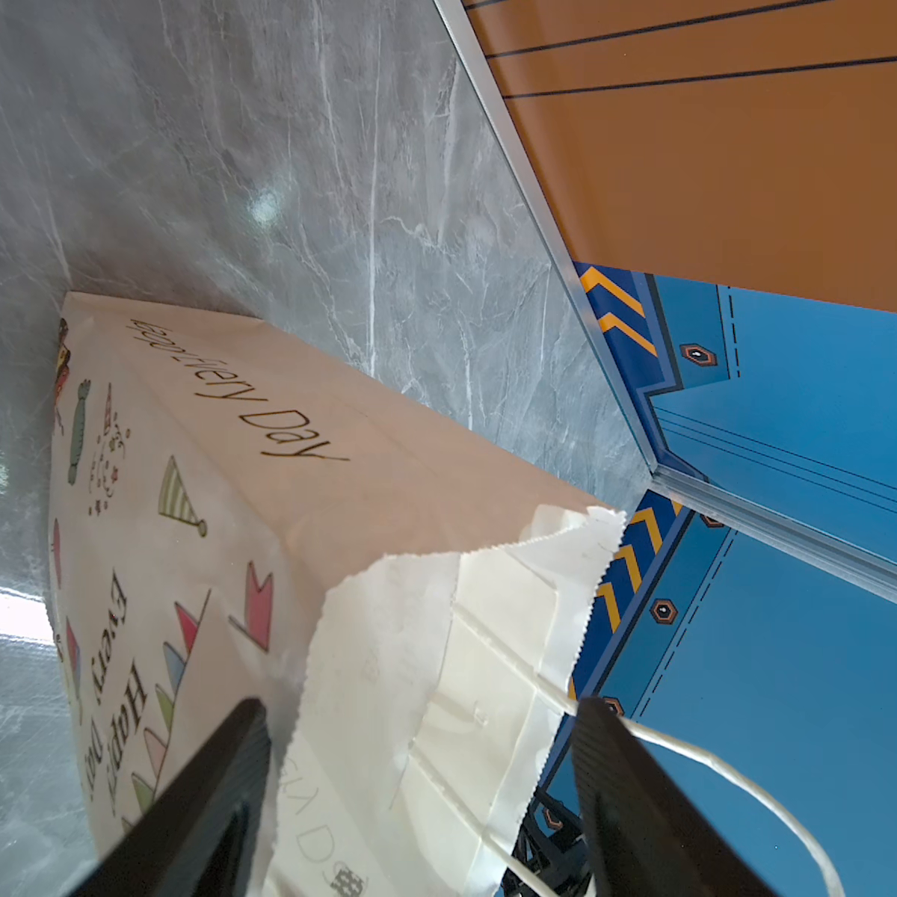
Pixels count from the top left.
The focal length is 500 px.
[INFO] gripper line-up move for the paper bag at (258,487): left by 0.041 m, up by 0.022 m
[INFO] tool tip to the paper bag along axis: 0.044 m
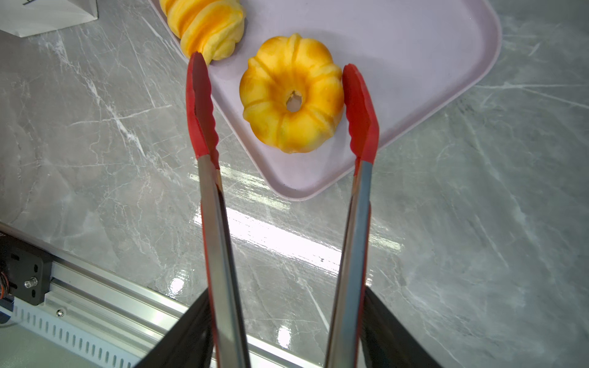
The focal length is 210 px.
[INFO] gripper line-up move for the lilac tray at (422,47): right by 0.113 m, up by 0.103 m
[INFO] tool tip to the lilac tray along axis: 0.143 m
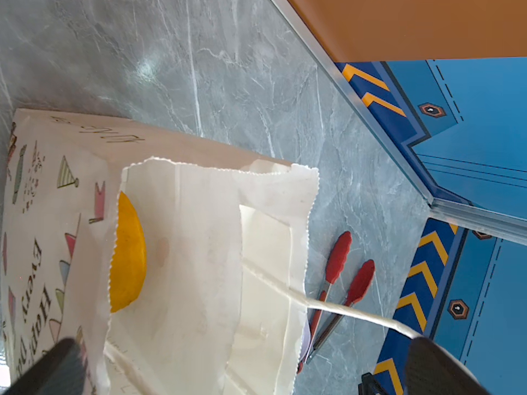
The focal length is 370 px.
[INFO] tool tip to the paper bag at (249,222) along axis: 0.133 m
